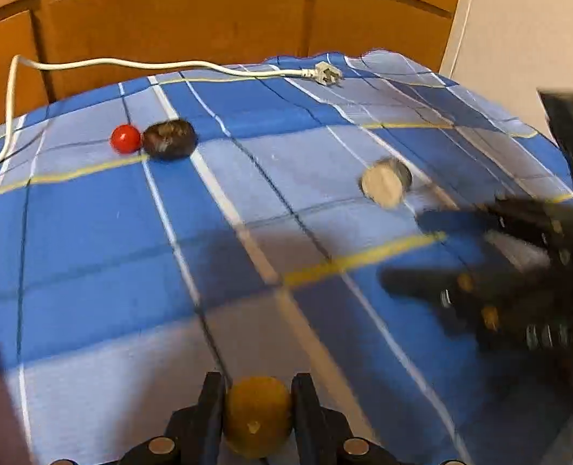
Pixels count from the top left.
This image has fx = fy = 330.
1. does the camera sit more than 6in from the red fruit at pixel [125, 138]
yes
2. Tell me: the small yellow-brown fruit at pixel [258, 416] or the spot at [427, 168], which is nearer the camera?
That would be the small yellow-brown fruit at pixel [258, 416].
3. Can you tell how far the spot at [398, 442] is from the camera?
The camera is 11.2cm from the spot at [398, 442].
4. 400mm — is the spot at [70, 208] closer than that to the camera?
yes
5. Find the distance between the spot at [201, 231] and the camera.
About 19.2cm.
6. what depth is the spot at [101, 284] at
Maybe 15.2cm.
